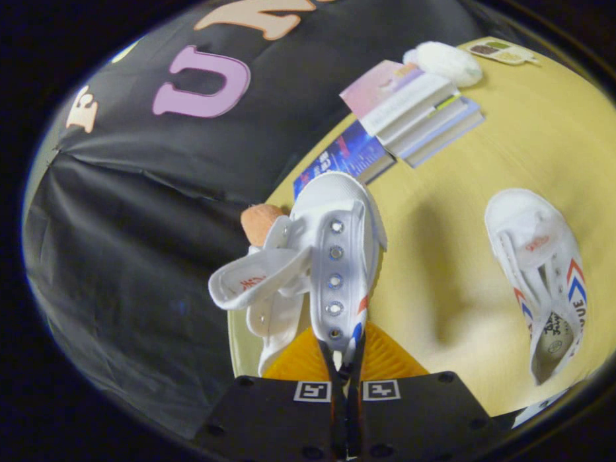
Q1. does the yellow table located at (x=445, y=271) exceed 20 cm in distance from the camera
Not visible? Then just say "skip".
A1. yep

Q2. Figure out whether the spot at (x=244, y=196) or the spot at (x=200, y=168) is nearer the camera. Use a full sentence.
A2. Measured from the camera, the closer of the spot at (x=200, y=168) and the spot at (x=244, y=196) is the spot at (x=200, y=168).

